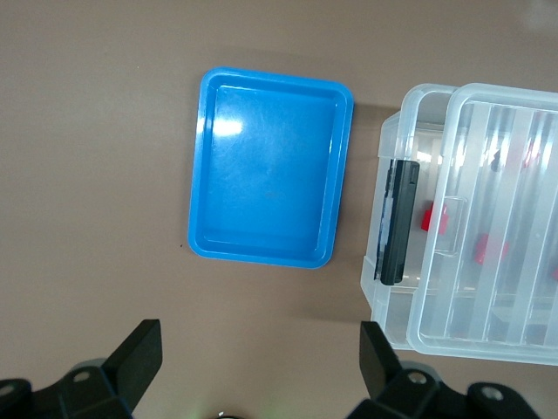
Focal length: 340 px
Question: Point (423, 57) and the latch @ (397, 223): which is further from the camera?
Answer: Point (423, 57).

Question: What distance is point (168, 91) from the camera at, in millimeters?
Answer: Approx. 591mm.

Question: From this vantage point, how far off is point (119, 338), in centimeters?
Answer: Approx. 66.1cm.

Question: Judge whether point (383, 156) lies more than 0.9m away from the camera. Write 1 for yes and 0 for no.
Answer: 0

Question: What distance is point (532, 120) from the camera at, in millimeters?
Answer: Approx. 435mm.

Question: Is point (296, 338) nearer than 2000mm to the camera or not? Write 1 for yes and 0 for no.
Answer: 1

